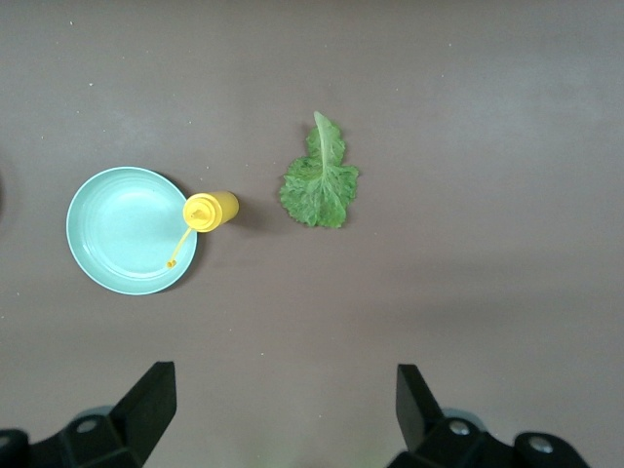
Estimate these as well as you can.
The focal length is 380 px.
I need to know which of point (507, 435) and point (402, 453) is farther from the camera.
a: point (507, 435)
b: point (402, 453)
a
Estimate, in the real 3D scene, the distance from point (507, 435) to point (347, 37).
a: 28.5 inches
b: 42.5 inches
a
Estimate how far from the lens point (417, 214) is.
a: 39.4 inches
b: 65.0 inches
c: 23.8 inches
c
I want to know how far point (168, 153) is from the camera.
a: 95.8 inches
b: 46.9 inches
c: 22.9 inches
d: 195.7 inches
c
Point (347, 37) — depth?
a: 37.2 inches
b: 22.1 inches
b
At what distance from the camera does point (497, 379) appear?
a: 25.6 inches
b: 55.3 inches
a
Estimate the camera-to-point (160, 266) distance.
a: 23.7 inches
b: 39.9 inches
a
